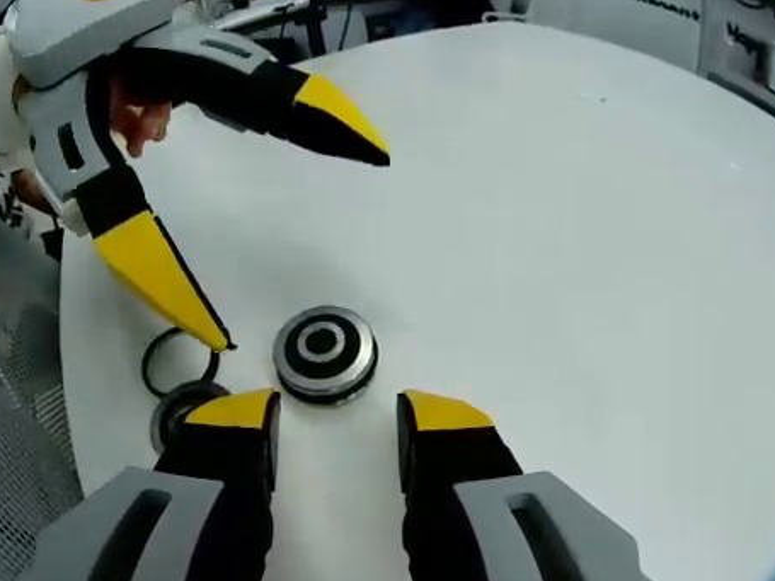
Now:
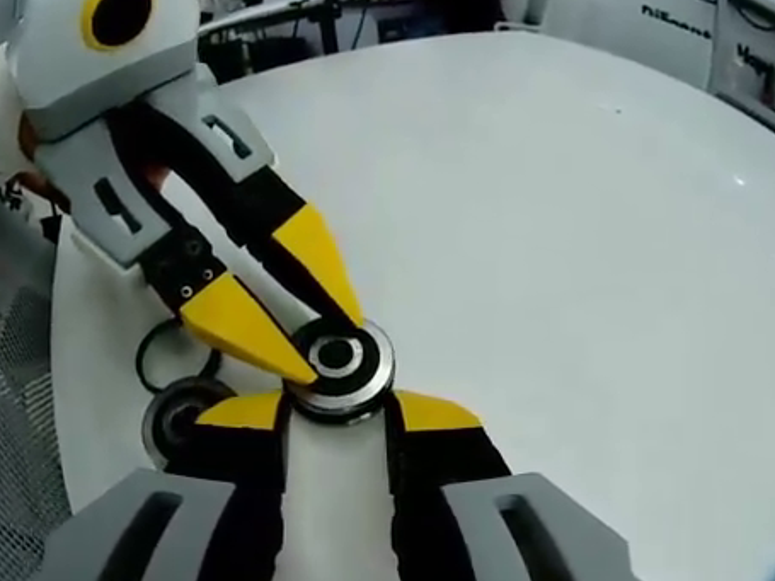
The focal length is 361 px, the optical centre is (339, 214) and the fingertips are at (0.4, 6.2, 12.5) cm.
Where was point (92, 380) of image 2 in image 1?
[103, 388]
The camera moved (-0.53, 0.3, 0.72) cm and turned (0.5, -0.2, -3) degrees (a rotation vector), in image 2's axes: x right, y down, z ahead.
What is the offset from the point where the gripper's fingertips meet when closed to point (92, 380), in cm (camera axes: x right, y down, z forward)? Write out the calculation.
Match in image 1: (103, 388)
Lens distortion: too large to triangulate
Estimated depth ≈ 13.4 cm
Right of the camera ≈ -12.2 cm
Down from the camera ≈ 8.2 cm
Offset = (right, down, depth) − fingertips = (-12.2, 8.2, 13.4) − (0.4, 6.2, 12.5) = (-12.6, 2.0, 0.9) cm
Would closing now pinch that exact spot? no
